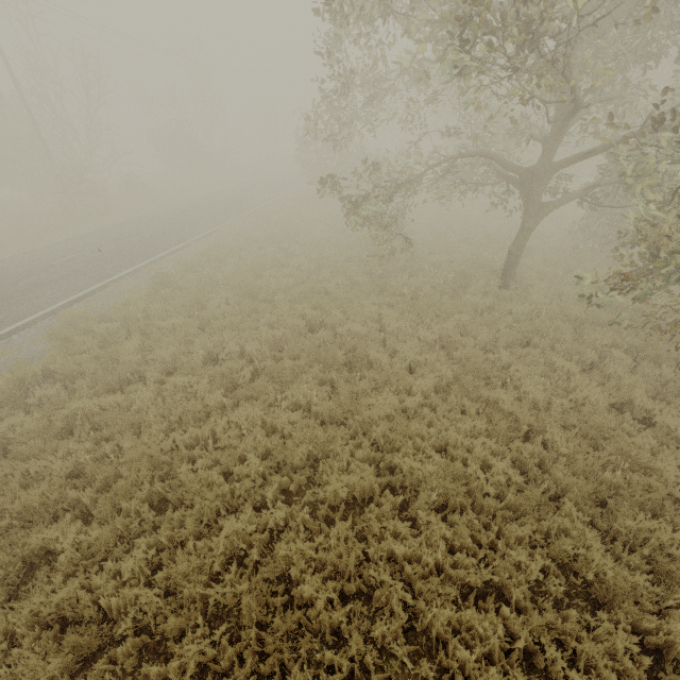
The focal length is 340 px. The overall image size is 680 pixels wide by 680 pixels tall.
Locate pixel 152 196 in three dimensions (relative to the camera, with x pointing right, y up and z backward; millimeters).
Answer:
(-15607, 11982, -28297)

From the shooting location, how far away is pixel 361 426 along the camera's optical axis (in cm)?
672

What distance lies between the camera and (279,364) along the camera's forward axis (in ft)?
25.8

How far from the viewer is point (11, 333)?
9945mm

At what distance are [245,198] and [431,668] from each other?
28.4 m

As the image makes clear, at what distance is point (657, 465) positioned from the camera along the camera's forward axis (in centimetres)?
521

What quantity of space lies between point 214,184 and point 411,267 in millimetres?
29872

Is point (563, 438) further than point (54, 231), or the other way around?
point (54, 231)

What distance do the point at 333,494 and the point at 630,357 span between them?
8.47 metres

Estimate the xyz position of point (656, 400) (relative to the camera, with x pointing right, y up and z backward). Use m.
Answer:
(6.34, -1.20, -6.82)

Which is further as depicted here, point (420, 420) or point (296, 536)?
point (420, 420)

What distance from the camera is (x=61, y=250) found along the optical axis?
16156mm

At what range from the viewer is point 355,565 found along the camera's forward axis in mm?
4754

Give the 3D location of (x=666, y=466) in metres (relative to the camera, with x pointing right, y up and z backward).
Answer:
(4.98, -1.94, -5.18)

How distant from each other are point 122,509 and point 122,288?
33.1ft

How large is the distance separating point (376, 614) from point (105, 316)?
34.5 feet

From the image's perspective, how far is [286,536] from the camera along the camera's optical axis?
470 cm

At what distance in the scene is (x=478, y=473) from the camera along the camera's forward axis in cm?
523

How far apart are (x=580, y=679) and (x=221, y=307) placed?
1070cm

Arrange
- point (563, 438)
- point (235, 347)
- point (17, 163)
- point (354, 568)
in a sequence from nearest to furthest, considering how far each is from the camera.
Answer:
point (354, 568)
point (563, 438)
point (235, 347)
point (17, 163)

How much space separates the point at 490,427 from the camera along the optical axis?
612 cm

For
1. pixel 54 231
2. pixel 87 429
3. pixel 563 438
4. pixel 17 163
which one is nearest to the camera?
pixel 563 438

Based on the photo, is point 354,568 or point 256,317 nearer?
point 354,568
